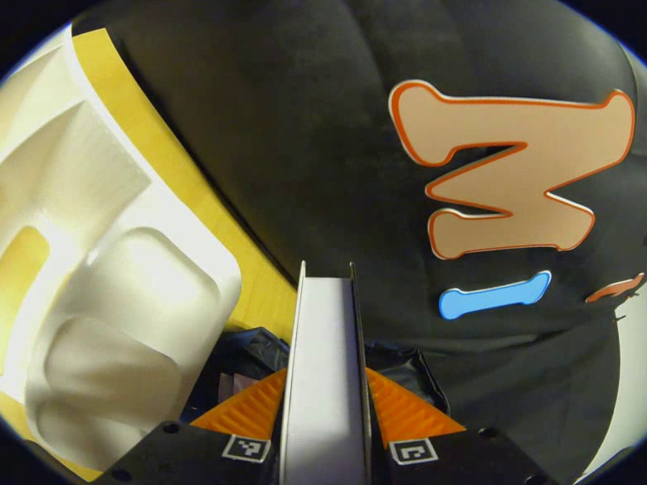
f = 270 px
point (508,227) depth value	30.1 centimetres
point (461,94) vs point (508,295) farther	point (508,295)
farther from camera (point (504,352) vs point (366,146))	point (504,352)
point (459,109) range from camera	20.0 centimetres
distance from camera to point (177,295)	14.6 centimetres
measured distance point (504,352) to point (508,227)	76.7 centimetres
